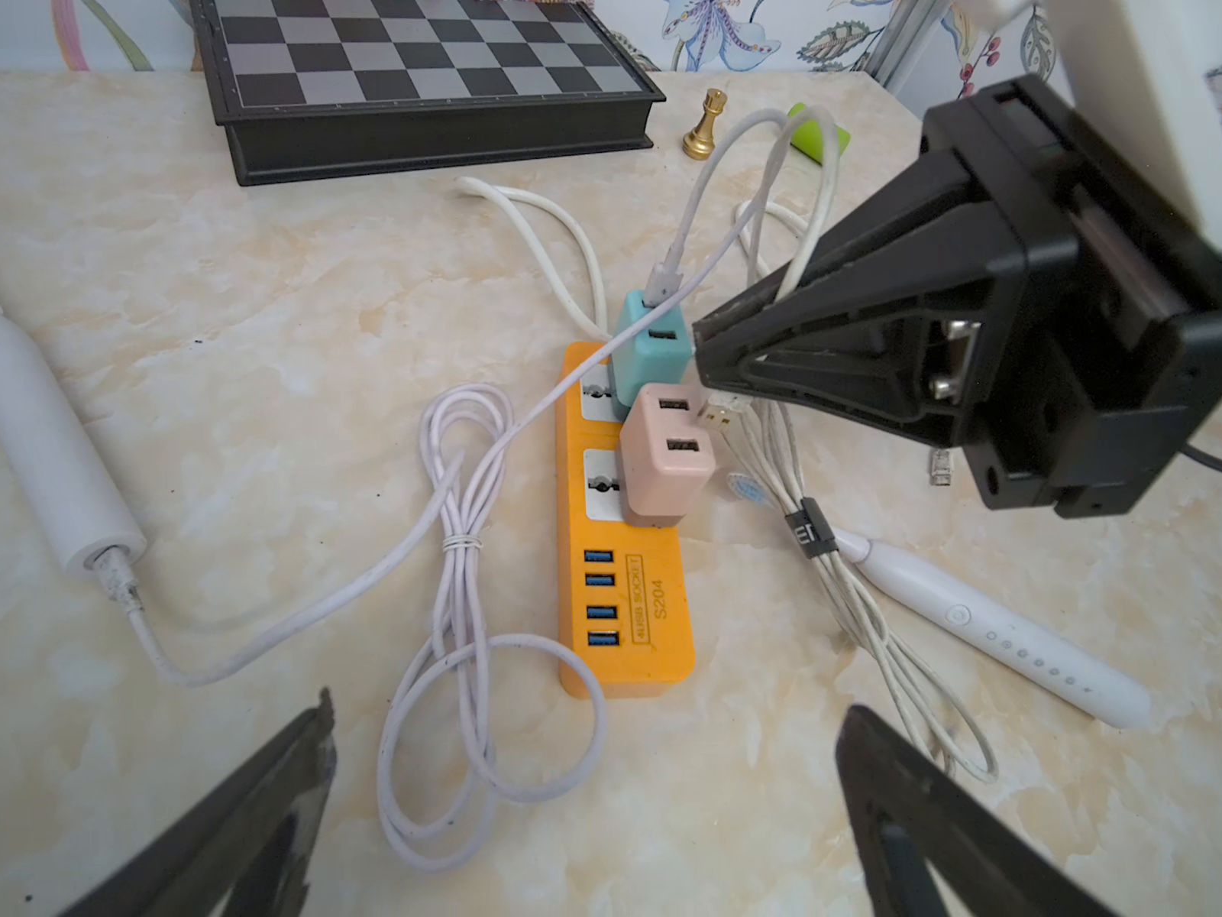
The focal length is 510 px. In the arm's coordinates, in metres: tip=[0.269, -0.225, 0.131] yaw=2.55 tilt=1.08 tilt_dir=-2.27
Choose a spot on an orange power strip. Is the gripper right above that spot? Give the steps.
Orange power strip: at (623, 590)
Going straight down, the gripper lands at: (524, 779)
Error right in the image ~ 0.032 m
Error up in the image ~ 0.059 m
Image right, in the arm's axes = (cos(yaw), sin(yaw)) = (cos(2.55), sin(2.55)) = (-0.830, 0.558)
Image up, in the arm's axes = (-sin(yaw), cos(yaw)) = (-0.558, -0.830)
Move = error right * image right + error up * image up = 0.032 * (-0.830, 0.558) + 0.059 * (-0.558, -0.830) = (-0.059, -0.031) m
Goal = tip + move = (0.269, -0.225) + (-0.059, -0.031) = (0.210, -0.256) m
Length of the move = sqrt((-0.059)**2 + (-0.031)**2) = 0.067 m
Lined up (within 0.02 m)? 0.067 >= 0.02, so no
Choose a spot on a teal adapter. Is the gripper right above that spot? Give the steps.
Teal adapter: at (654, 358)
Going straight down, the gripper lands at: (524, 779)
Error right in the image ~ 0.035 m
Error up in the image ~ 0.136 m
Image right, in the arm's axes = (cos(yaw), sin(yaw)) = (cos(2.55), sin(2.55)) = (-0.830, 0.558)
Image up, in the arm's axes = (-sin(yaw), cos(yaw)) = (-0.558, -0.830)
Move = error right * image right + error up * image up = 0.035 * (-0.830, 0.558) + 0.136 * (-0.558, -0.830) = (-0.105, -0.093) m
Goal = tip + move = (0.269, -0.225) + (-0.105, -0.093) = (0.164, -0.318) m
Length of the move = sqrt((-0.105)**2 + (-0.093)**2) = 0.140 m
Lined up (within 0.02 m)? 0.140 >= 0.02, so no
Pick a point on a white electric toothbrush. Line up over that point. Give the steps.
White electric toothbrush: at (63, 479)
Going straight down, the gripper lands at: (524, 779)
Error right in the image ~ -0.189 m
Error up in the image ~ 0.091 m
Image right, in the arm's axes = (cos(yaw), sin(yaw)) = (cos(2.55), sin(2.55)) = (-0.830, 0.558)
Image up, in the arm's axes = (-sin(yaw), cos(yaw)) = (-0.558, -0.830)
Move = error right * image right + error up * image up = -0.189 * (-0.830, 0.558) + 0.091 * (-0.558, -0.830) = (0.106, -0.181) m
Goal = tip + move = (0.269, -0.225) + (0.106, -0.181) = (0.375, -0.406) m
Length of the move = sqrt(0.106**2 + (-0.181)**2) = 0.210 m
Lined up before the move (within 0.02 m)? 0.210 >= 0.02, so no
